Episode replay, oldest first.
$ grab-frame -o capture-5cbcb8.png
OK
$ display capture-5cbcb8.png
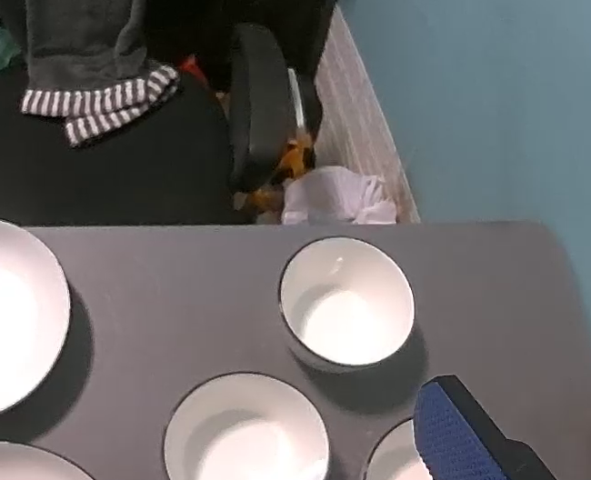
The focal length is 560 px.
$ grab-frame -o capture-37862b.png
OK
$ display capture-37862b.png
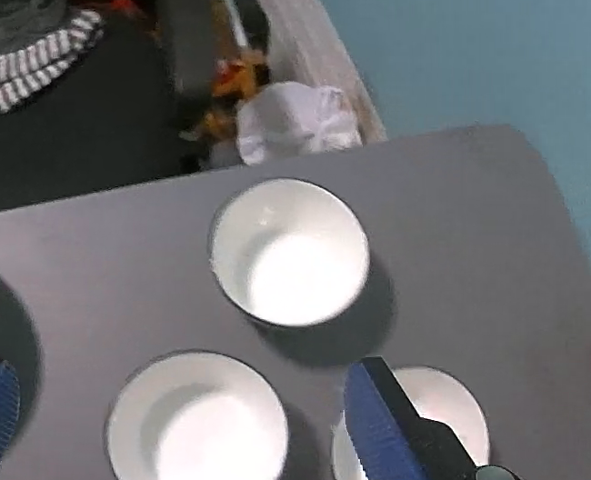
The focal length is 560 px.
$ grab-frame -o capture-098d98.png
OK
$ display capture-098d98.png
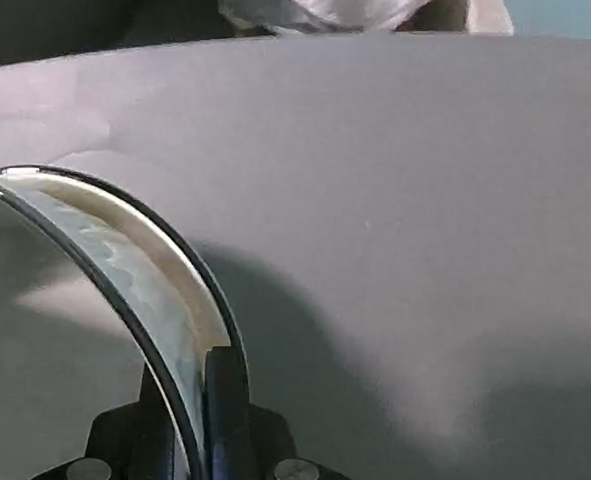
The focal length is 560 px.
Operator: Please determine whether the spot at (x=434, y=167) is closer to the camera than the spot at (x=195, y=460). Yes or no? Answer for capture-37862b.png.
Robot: No
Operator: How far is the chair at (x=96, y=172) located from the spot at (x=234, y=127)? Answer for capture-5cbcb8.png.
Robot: About 0.217m apart.
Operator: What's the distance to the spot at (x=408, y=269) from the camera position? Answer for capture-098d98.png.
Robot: Close to 0.183m.
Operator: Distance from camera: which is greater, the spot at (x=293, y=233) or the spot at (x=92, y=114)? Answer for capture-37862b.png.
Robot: My answer is the spot at (x=92, y=114).
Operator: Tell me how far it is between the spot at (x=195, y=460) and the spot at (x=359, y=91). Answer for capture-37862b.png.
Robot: Straight line: 0.693m.
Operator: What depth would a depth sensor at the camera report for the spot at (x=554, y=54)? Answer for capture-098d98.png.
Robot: 0.183m from the camera.
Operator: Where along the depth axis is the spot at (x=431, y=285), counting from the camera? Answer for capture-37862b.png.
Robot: That's 0.454m.
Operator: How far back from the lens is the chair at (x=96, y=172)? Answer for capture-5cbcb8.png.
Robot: 0.762m.
